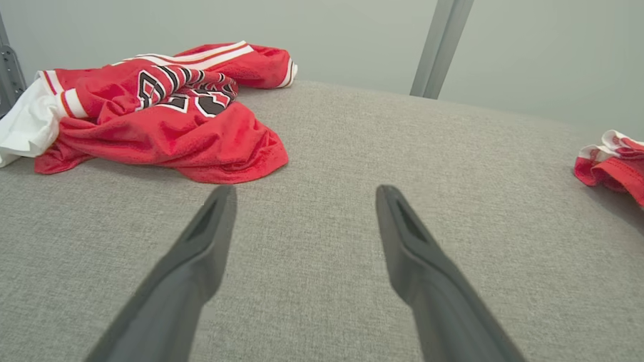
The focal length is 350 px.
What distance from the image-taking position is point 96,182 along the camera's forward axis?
0.246 m

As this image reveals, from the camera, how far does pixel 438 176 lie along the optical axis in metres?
0.313

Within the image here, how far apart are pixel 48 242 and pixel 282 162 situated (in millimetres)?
171

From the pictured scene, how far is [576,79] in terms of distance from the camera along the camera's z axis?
0.791 metres

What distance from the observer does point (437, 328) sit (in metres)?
0.069

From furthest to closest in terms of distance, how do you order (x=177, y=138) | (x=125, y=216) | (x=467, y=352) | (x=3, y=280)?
(x=177, y=138) → (x=125, y=216) → (x=3, y=280) → (x=467, y=352)

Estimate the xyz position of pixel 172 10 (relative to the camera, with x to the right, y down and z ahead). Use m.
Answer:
(-0.322, -0.371, 0.719)

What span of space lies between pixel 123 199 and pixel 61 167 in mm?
66

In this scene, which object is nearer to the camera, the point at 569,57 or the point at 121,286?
the point at 121,286

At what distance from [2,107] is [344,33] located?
824mm

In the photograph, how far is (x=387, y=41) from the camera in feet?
2.459

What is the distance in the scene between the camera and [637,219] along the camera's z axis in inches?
12.02

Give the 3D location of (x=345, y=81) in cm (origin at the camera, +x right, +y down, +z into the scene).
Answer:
(5.4, -22.9, 80.0)

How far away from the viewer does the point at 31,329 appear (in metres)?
0.166

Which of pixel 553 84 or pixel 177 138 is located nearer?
pixel 177 138

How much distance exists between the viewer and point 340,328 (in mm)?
195

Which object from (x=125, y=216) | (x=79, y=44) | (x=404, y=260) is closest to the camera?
(x=404, y=260)

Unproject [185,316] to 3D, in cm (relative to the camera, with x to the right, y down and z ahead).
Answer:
(-2.8, 2.8, 6.8)

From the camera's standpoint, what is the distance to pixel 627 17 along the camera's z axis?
2.334 ft

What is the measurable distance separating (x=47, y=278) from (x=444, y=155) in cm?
32.8

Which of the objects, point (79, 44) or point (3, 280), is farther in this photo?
point (79, 44)

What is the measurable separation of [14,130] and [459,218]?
0.343 metres

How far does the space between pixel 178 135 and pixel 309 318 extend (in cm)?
16.2
